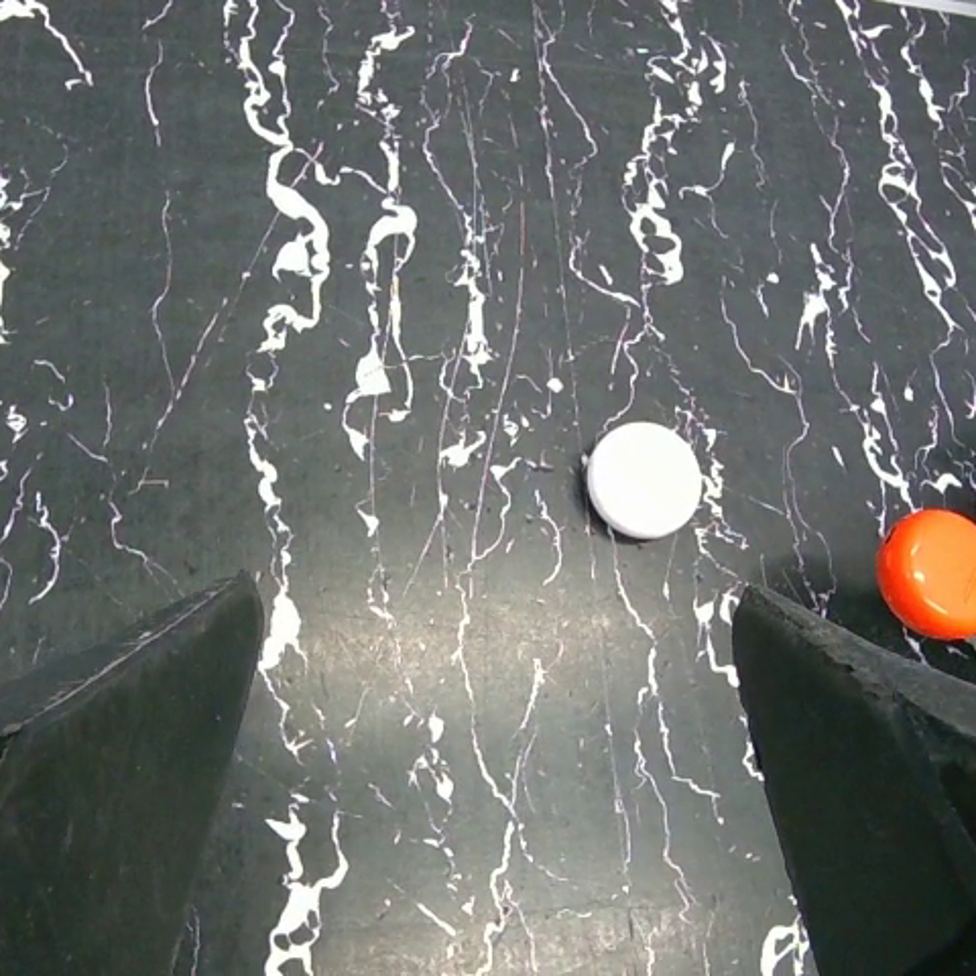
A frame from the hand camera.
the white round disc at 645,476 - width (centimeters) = 4.9
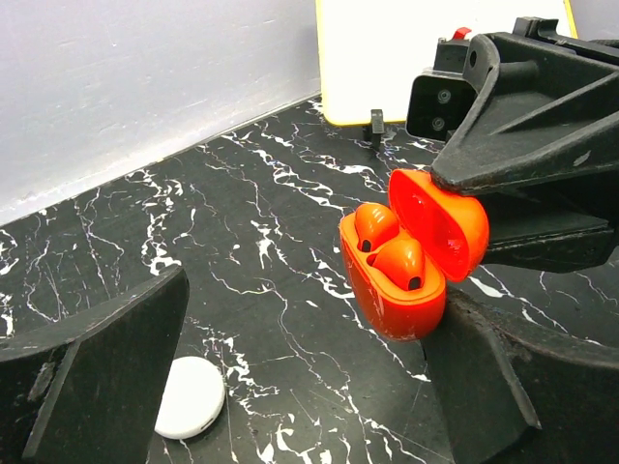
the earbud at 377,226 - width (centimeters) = 1.4
